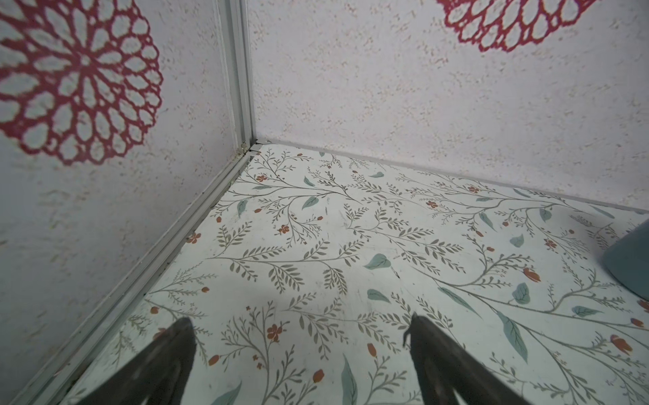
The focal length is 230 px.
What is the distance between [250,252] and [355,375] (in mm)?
150

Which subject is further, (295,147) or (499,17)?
(295,147)

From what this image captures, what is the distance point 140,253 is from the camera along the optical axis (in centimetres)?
29.3

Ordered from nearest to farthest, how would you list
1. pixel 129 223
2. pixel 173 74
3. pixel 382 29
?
pixel 129 223, pixel 173 74, pixel 382 29

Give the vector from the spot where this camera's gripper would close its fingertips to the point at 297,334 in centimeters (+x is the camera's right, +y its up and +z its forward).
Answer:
(-0.7, -6.0, 10.7)

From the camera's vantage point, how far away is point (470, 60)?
0.337 meters

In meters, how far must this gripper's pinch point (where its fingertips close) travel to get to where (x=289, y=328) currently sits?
0.125

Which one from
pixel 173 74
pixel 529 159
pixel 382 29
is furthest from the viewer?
pixel 529 159

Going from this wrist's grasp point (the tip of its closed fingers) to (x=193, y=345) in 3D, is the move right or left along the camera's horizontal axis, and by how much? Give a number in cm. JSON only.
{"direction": "left", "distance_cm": 4.5}

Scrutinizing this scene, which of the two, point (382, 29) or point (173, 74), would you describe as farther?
point (382, 29)

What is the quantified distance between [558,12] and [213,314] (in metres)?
0.525

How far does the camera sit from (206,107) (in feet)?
1.208

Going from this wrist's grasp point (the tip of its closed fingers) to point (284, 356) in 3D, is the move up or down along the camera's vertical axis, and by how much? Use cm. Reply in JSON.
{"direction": "down", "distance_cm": 7.0}

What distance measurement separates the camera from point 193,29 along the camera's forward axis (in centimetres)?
31.3

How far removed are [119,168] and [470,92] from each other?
0.494m

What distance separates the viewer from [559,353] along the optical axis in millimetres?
201

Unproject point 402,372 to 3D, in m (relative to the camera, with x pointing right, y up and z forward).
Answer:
(0.079, -0.131, 0.185)

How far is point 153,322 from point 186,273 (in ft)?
0.156

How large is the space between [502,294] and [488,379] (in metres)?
0.245

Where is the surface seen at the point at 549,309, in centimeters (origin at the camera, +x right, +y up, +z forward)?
(24.6, -10.3, 22.9)

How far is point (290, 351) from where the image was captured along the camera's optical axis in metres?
0.191

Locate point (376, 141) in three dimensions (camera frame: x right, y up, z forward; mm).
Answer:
(136, 107, 440)

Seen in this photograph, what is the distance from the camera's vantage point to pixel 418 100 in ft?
1.256

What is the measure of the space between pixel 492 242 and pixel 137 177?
446mm

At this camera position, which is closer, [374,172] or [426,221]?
[426,221]

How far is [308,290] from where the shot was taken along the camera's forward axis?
231 mm

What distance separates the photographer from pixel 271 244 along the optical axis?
270 millimetres
